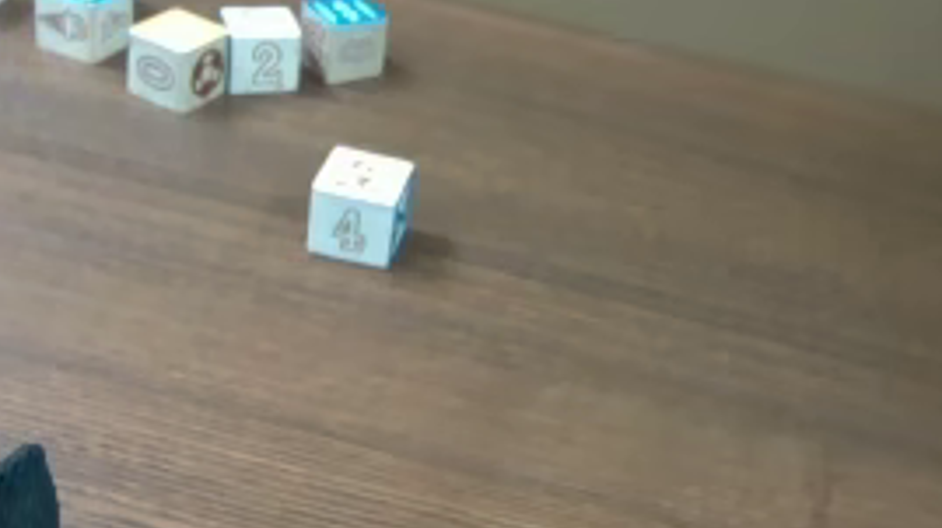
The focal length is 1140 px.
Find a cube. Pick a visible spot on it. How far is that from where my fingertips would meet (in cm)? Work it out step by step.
Where the fingertips would meet: at (603, 522), depth ≈ 9.5 cm
Cube: at (362, 183), depth ≈ 40.1 cm
Forward = object depth − fingertip depth = 40.1 − 9.5 = 30.6 cm
Right of the fingertips ≈ -8.6 cm
Down from the fingertips ≈ -0.7 cm
Distance = √(forward² + right² + down²) = √(30.6² + (-8.6)² + (-0.7)²) = 31.8 cm
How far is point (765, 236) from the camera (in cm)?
47.9
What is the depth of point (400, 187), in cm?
40.5
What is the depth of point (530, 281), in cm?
41.9
